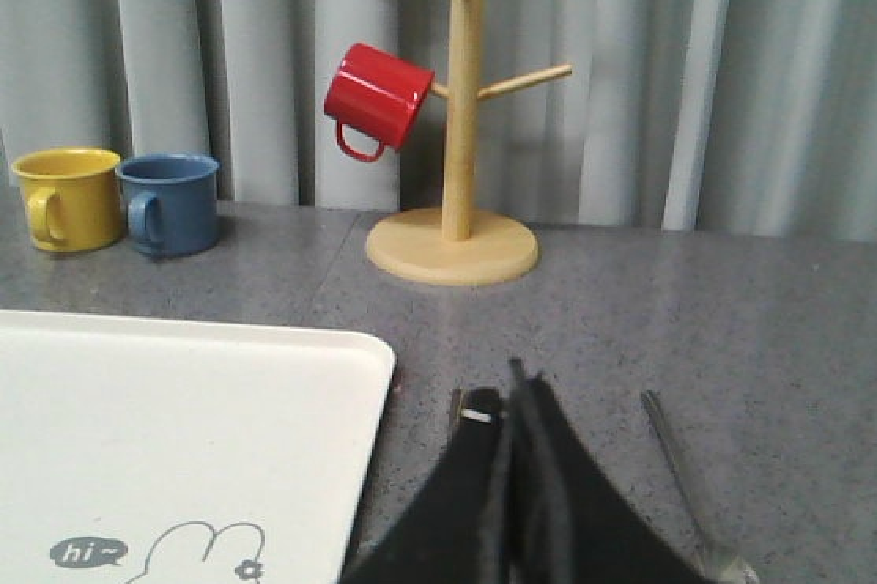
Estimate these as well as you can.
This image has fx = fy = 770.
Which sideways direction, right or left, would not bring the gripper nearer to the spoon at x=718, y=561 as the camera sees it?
left
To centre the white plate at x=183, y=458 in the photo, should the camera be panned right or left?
left
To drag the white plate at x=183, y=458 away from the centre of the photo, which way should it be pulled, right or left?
left
